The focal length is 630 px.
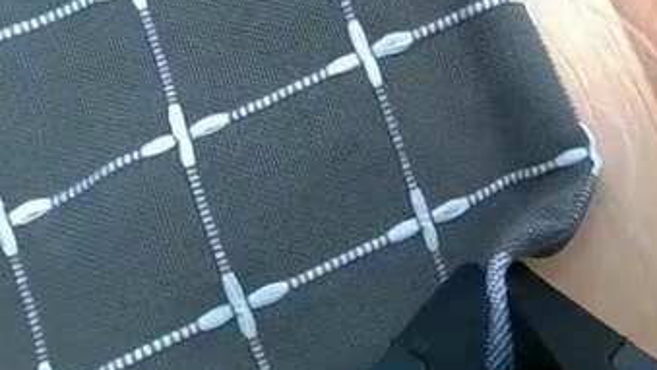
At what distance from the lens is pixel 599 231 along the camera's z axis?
11.4 cm

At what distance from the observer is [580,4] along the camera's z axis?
0.393 ft

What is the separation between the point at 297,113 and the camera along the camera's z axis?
124 millimetres

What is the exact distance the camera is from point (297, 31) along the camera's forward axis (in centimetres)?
12.5

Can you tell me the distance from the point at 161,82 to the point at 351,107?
0.122ft

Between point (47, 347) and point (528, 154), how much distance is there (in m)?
0.096

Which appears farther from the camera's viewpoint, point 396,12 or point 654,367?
point 396,12

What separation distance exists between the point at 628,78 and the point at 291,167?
0.226 feet

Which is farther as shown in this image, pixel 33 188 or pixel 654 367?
pixel 33 188

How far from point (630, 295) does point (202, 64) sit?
0.094 meters

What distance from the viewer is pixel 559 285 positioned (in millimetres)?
114

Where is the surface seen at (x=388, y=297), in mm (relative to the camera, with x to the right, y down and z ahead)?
(12, 21, 118)

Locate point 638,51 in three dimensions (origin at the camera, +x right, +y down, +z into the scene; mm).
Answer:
(62, -27, 118)

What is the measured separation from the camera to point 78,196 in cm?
12.8

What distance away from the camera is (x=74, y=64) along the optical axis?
13.1 centimetres

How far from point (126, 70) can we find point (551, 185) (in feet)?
0.279

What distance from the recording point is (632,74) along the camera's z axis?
117 millimetres

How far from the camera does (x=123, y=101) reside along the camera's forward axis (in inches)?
5.08

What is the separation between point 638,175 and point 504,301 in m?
0.048

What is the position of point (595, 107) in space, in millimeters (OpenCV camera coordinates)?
(53, -15, 117)
